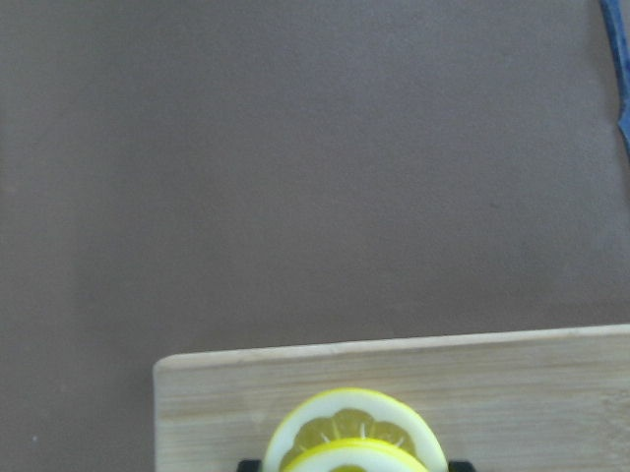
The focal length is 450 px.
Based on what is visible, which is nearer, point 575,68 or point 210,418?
point 210,418

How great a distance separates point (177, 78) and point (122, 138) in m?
0.04

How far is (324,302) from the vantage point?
0.18 meters

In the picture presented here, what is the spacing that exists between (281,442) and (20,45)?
0.20 metres

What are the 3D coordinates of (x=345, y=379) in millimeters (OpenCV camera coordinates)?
(10, 51, 160)

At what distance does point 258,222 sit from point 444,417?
0.10 m

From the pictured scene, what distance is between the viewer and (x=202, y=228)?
187mm

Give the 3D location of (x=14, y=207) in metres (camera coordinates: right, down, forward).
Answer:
(-0.129, -0.011, 0.194)

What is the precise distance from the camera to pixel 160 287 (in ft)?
0.61

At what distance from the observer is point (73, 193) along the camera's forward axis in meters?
0.19

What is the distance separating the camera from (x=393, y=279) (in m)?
0.18

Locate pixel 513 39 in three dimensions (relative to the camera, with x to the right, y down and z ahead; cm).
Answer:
(8.2, -8.1, 18.8)

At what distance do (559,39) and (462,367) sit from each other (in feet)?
0.46

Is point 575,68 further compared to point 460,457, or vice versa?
point 575,68

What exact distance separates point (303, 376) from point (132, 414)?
0.238 feet

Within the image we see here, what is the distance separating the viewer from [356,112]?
18.9 cm

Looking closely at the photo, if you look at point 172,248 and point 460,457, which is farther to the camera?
point 172,248

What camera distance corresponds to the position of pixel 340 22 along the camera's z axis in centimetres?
19.5

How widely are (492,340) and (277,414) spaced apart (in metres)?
0.08

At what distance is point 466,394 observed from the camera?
0.15 metres

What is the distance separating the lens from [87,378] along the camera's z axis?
18.2 cm
